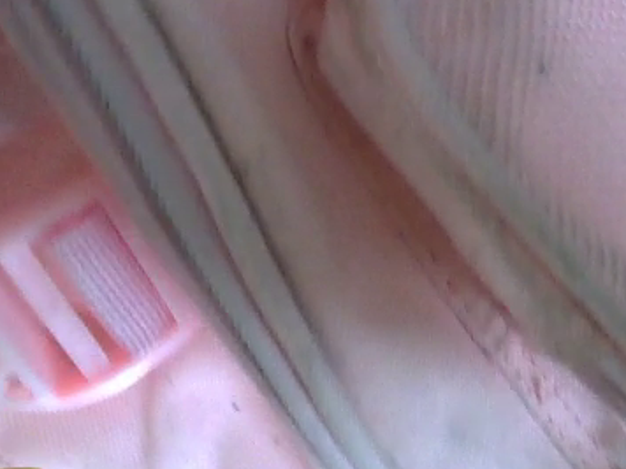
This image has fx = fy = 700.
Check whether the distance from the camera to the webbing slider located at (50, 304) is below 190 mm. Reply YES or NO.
YES.

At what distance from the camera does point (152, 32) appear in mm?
Around 91 mm.

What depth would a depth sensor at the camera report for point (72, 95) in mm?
Around 91 mm.

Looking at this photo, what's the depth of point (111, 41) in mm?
Around 90 mm.

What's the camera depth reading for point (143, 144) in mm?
Around 93 mm.

